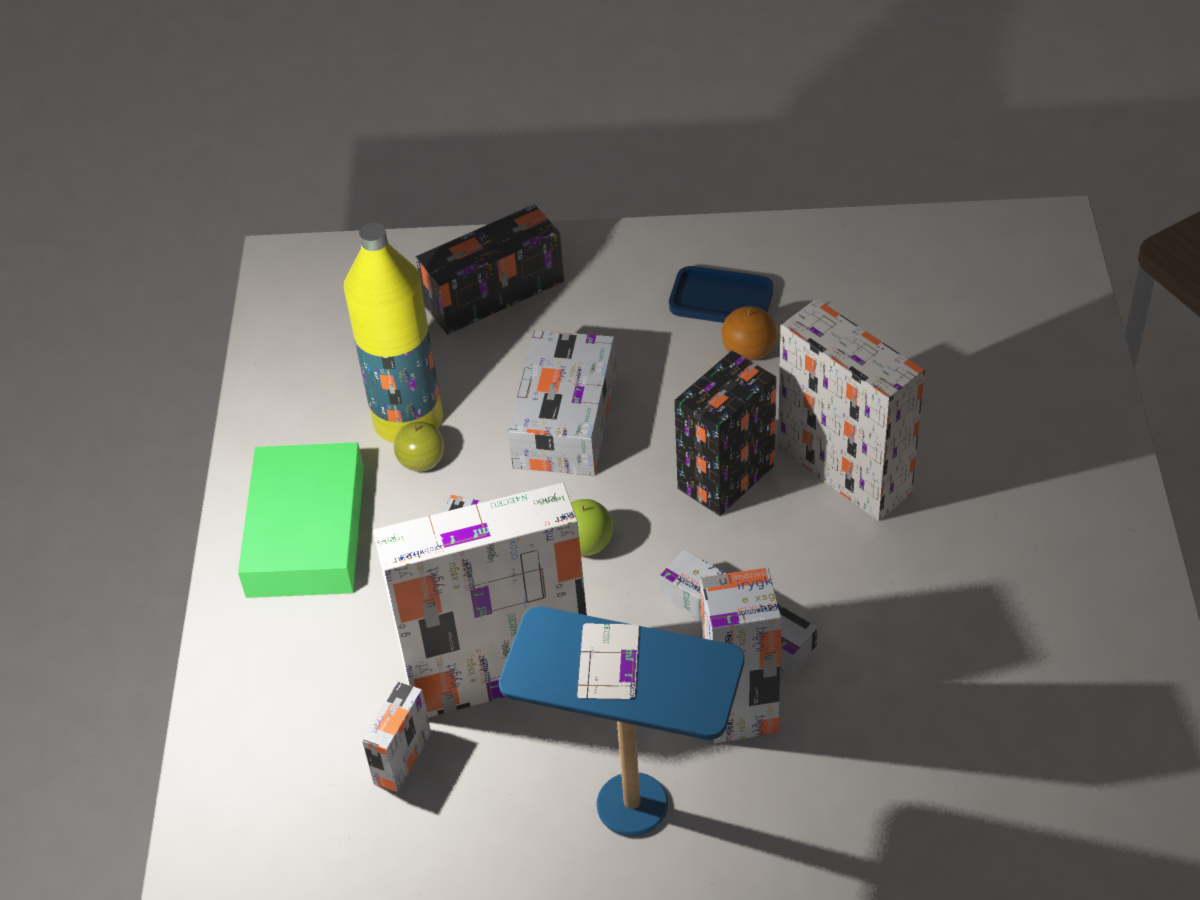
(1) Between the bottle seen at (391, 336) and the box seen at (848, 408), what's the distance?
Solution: Estimated: 0.53 m.
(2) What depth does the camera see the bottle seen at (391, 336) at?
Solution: Approximately 2.26 m.
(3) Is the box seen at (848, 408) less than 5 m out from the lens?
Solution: Yes
